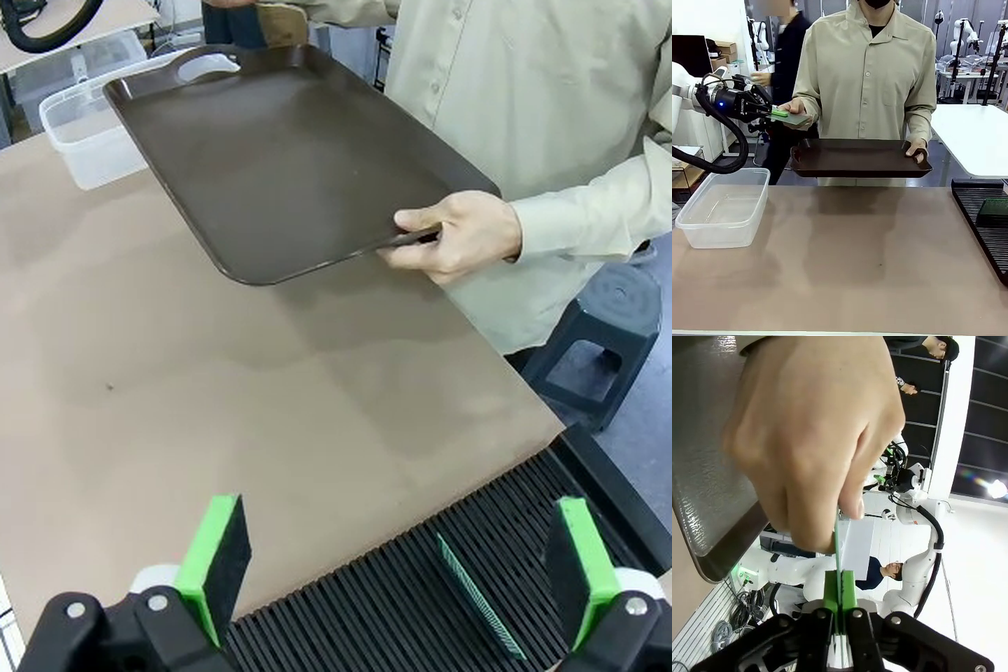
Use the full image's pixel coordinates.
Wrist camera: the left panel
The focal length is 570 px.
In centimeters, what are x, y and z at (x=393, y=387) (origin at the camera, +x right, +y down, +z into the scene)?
(6.2, 5.6, 60.4)

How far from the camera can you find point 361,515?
1.687 feet

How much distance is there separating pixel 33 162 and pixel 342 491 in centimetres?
77.5

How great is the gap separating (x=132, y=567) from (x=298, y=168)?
1.393 ft

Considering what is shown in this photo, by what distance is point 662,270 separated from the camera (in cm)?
200.6

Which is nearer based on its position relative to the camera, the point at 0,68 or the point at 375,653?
the point at 375,653

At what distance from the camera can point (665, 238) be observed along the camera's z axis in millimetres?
2143

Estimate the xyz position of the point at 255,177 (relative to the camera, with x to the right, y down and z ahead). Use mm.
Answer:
(-82, -159, 547)

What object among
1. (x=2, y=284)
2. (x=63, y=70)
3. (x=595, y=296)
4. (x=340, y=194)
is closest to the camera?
(x=340, y=194)

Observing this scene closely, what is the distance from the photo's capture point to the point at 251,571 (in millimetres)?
478

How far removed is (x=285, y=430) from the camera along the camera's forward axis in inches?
22.42

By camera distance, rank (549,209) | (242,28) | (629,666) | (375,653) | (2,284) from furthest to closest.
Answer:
(242,28), (2,284), (549,209), (375,653), (629,666)

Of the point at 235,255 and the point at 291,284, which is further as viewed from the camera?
the point at 291,284

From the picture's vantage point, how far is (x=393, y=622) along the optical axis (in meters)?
0.435

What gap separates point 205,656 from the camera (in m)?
0.078

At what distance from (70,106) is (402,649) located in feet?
3.029

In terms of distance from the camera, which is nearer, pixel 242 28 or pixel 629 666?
pixel 629 666

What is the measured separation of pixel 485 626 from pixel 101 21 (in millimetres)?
2075

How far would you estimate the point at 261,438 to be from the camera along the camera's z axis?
564 mm

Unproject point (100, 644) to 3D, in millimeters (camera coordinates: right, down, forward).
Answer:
(-44, 55, 86)

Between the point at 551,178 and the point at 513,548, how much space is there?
0.385m

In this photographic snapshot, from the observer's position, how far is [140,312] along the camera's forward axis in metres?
0.660

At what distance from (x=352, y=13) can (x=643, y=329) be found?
1058 millimetres
